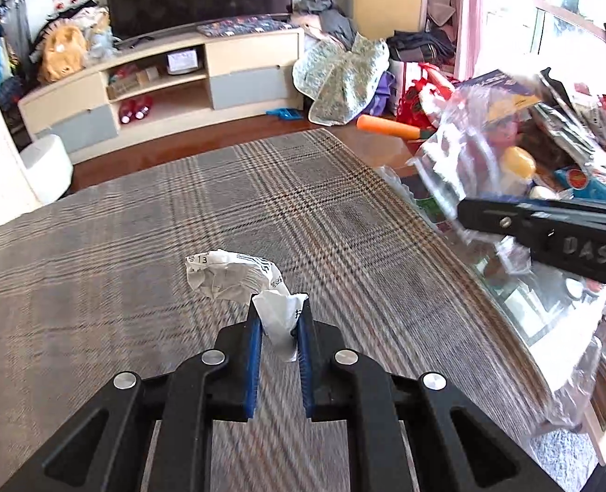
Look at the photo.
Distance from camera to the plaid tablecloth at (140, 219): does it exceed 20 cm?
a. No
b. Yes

b

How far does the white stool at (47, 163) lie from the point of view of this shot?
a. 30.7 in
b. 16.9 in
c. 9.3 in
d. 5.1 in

a

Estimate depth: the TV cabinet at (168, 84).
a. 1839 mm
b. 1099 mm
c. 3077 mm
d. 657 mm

b

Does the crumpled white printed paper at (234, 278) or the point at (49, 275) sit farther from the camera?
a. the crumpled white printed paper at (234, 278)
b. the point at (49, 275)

b

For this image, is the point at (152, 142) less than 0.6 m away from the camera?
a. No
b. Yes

a

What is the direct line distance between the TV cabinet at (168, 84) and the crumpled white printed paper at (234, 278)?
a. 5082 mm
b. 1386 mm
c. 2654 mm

b

